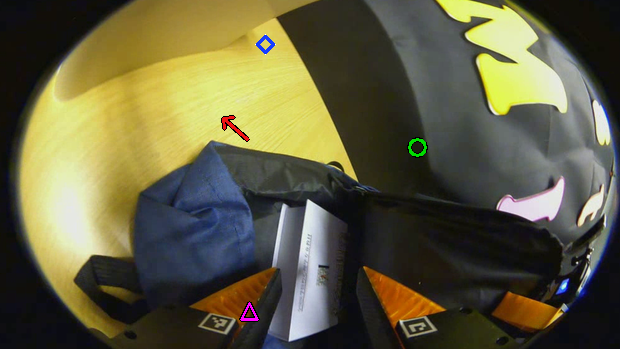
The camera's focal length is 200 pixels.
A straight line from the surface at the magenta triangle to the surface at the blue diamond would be 36.3 cm long.
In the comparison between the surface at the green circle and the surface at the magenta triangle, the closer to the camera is the surface at the magenta triangle.
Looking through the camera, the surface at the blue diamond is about 25.2 cm away.
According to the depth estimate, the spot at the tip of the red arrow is 19.8 cm from the camera.
